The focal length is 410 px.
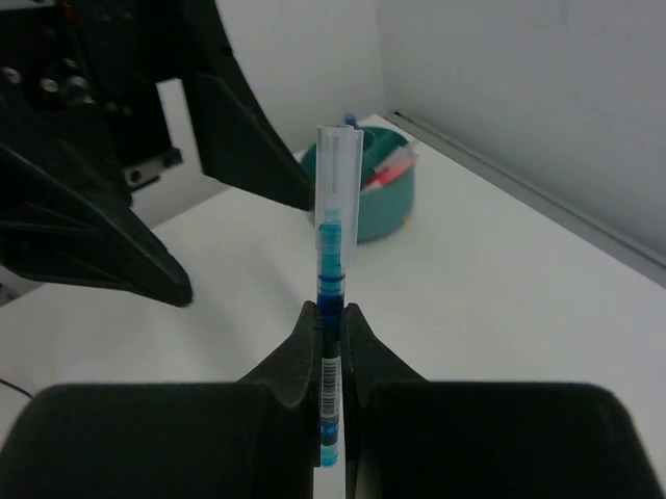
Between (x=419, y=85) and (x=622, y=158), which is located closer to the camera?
(x=622, y=158)

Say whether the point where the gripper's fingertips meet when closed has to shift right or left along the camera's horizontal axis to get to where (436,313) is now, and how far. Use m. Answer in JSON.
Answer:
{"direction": "right", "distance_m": 0.112}

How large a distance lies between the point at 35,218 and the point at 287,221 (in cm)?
46.3

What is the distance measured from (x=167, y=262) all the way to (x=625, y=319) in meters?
0.449

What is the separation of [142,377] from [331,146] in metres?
0.450

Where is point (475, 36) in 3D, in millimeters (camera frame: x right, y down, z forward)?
(195, -307, 578)

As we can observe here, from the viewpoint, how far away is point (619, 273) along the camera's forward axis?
1.469ft

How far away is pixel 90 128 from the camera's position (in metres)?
0.169

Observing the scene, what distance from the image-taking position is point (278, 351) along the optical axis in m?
0.099

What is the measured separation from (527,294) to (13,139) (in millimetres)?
457

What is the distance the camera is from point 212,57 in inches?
7.30

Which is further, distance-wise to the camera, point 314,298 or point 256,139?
point 314,298

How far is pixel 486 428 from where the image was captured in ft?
0.105

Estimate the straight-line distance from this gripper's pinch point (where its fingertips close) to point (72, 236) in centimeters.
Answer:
10.0

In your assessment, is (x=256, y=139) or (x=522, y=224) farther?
(x=522, y=224)

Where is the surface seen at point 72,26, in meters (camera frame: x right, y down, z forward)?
(-0.103, -0.087, 0.157)

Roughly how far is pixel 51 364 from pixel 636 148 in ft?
2.448

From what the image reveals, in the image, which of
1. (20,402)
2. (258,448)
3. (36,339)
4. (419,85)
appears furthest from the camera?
(419,85)

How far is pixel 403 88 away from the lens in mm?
786

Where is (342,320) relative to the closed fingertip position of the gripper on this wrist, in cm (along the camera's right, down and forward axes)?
(0.3, -0.3, -2.5)

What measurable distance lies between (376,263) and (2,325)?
531mm

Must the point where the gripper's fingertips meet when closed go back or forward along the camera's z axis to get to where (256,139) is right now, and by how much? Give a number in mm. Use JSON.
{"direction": "forward", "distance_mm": 43}

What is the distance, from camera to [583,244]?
19.05 inches

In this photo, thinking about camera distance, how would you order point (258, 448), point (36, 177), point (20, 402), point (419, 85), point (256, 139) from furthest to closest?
point (419, 85) > point (20, 402) > point (256, 139) > point (36, 177) > point (258, 448)

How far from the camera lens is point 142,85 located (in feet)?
0.615

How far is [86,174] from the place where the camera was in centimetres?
13.5

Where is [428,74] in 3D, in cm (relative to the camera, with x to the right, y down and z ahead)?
(15.6, -30.7, 70.3)
